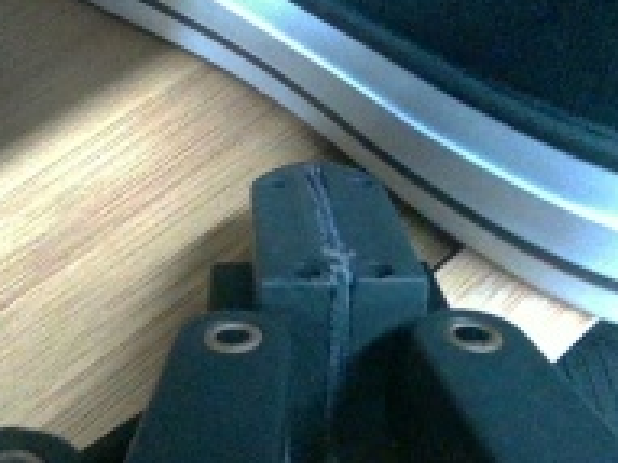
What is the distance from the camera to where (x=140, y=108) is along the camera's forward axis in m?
0.133

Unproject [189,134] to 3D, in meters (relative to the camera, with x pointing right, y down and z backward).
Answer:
(-0.023, -0.018, -0.130)

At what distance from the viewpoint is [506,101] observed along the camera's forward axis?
0.106 m

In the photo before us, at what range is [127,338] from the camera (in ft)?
0.361

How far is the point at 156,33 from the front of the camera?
14.1 centimetres

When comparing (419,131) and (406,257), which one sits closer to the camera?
(406,257)

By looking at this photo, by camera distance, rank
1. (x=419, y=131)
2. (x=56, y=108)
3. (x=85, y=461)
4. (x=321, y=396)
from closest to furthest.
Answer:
(x=85, y=461), (x=321, y=396), (x=419, y=131), (x=56, y=108)

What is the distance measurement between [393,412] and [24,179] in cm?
8.2

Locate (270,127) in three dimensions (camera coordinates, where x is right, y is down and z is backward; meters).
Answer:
(-0.008, -0.019, -0.130)

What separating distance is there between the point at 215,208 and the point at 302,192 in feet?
0.097

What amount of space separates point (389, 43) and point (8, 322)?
7.6 centimetres

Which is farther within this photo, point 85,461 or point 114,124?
point 114,124

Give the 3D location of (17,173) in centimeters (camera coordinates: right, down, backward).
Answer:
(-5.4, -1.1, -12.6)

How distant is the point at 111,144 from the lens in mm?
129

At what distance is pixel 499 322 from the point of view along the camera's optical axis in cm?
7.8

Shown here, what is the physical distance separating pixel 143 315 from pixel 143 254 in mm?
11

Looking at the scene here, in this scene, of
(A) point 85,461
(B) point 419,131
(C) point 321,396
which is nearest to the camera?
(A) point 85,461

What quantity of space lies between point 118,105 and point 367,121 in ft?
0.167

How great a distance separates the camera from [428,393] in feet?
0.230

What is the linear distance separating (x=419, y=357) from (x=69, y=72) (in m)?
0.100

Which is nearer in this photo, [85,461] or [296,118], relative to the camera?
[85,461]

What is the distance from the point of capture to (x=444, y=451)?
0.221 feet

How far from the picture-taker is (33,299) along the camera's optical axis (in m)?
0.114
